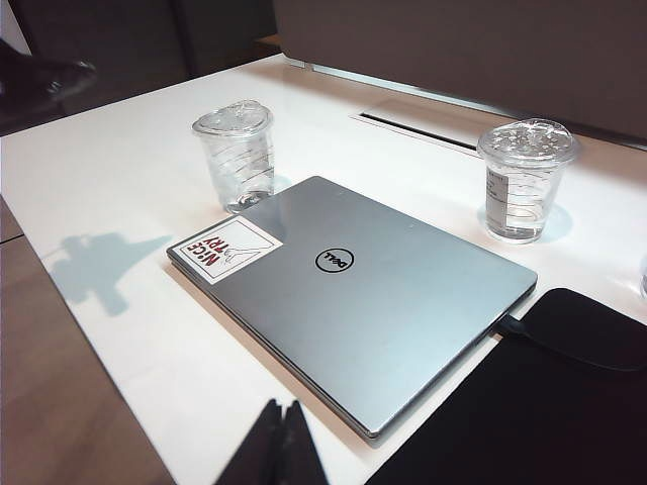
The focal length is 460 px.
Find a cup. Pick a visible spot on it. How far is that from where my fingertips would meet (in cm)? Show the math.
Where the fingertips would meet: pixel (286, 419), depth ~ 9.6 cm
Cup: pixel (236, 153), depth ~ 54.8 cm
Forward = object depth - fingertip depth = 54.8 - 9.6 = 45.2 cm
Right of the fingertips ~ -10.2 cm
Down from the fingertips ~ -14.2 cm
Total distance = sqrt(forward**2 + right**2 + down**2) = sqrt(45.2**2 + (-10.2)**2 + (-14.2)**2) = 48.5 cm
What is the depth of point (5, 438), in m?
1.084
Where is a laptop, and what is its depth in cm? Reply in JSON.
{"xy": [355, 293], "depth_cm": 43.2}
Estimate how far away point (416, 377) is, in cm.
35.2
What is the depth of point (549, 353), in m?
0.375
